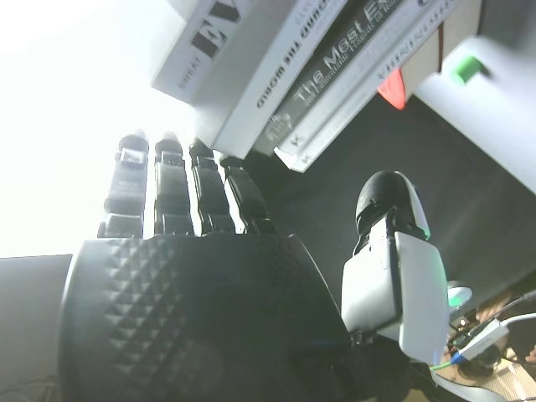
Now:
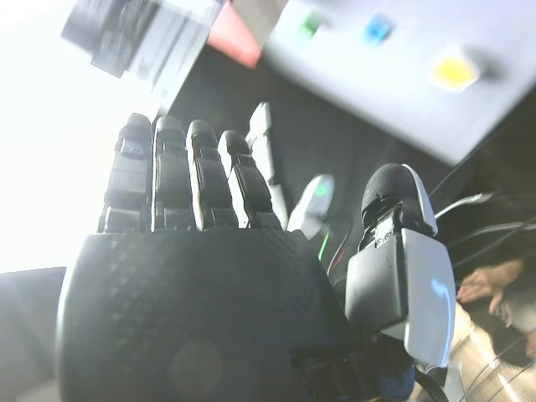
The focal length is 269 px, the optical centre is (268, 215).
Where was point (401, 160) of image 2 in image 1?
[502, 203]
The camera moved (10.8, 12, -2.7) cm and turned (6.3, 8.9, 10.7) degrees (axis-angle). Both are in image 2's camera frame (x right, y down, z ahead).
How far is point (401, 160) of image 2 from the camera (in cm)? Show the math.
Match in image 1: (502, 203)
Lens distortion: too large to triangulate
Depth: about 87.6 cm
